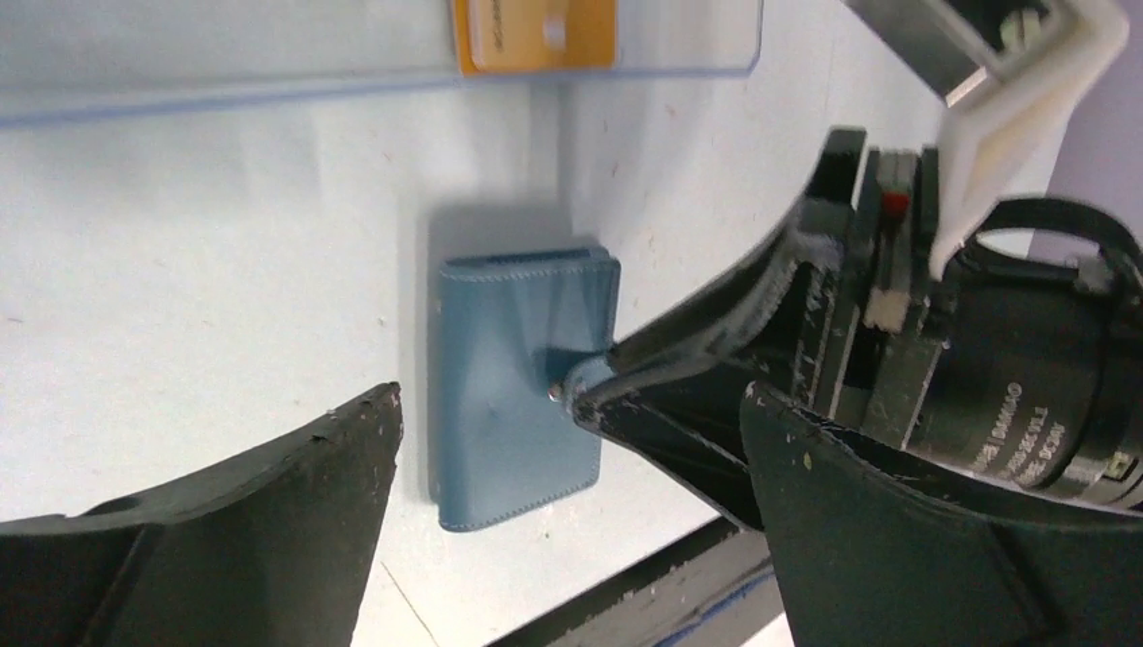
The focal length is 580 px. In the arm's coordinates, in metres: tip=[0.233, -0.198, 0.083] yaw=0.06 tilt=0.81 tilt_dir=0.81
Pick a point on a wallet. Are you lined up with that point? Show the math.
Wallet: at (526, 326)
Spot straight below the gripper: (456, 329)
Offset right in the image: about 0.027 m
Offset up in the image: about -0.005 m
Image right, in the arm's axes = (cos(yaw), sin(yaw)) = (cos(0.06), sin(0.06)) = (0.998, 0.060)
Image up, in the arm's axes = (-sin(yaw), cos(yaw)) = (-0.060, 0.998)
Move = offset right * image right + offset up * image up = 0.027 * (0.998, 0.060) + (-0.005) * (-0.060, 0.998) = (0.027, -0.003) m
Target = tip + move = (0.233, -0.198) + (0.027, -0.003) = (0.260, -0.201) m
Distance to move = sqrt(0.027^2 + (-0.003)^2) = 0.027 m
Lined up (within 0.02 m)? 0.027 >= 0.02, so no
